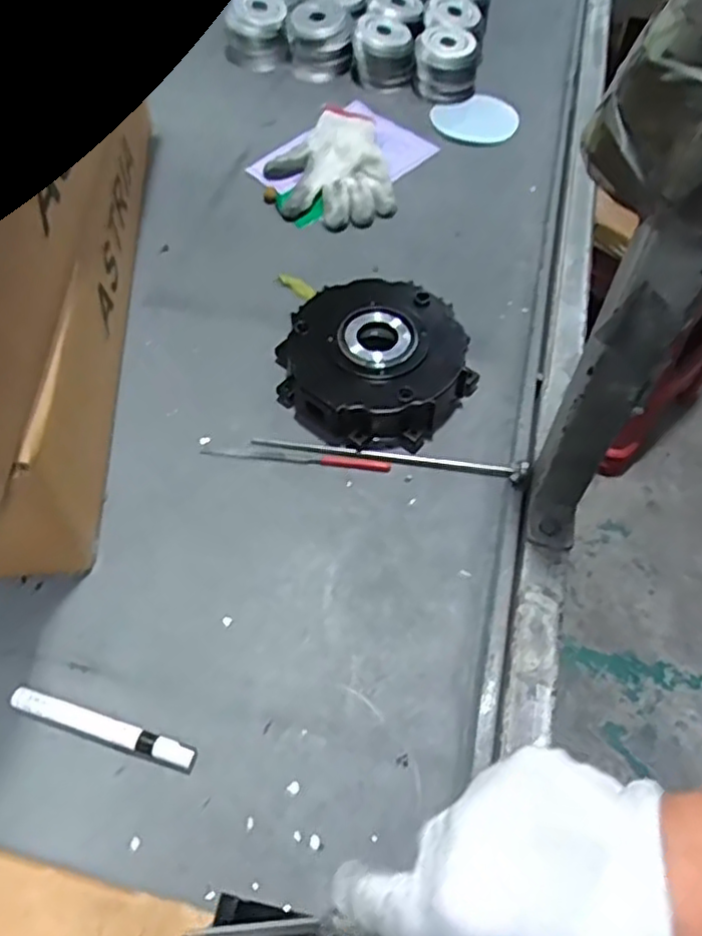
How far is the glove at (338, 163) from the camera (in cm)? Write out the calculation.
Opposite edges: (264, 170), (388, 170)
True span parallel to the image plane ≈ 15.2 cm
Span in pixels = 388 − 264 = 124 px
Focal length ≈ 700 px
Depth = focal length × true span ÷ span in pixels = 700 × 15.2 ÷ 124 = 85.8 cm
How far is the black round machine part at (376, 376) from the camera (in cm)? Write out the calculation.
Opposite edges: (278, 386), (477, 386)
True span parallel to the image plane ≈ 19.3 cm
Span in pixels = 477 − 278 = 199 px
Depth = focal length × true span ÷ span in pixels = 700 × 19.3 ÷ 199 = 67.9 cm
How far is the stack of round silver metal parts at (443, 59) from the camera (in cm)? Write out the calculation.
Opposite edges: (447, 26), (447, 103)
True span parallel to the image plane ≈ 10.5 cm
Span in pixels = 103 − 26 = 77 px
Depth = focal length × true span ÷ span in pixels = 700 × 10.5 ÷ 77 = 95.5 cm
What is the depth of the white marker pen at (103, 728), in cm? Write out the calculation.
Opposite edges: (11, 696), (194, 762)
True span parallel to the image plane ≈ 14.2 cm
Span in pixels = √((194 − 11)² + (762 − 696)²) = 195 px
Depth = focal length × true span ÷ span in pixels = 700 × 14.2 ÷ 195 = 51.0 cm
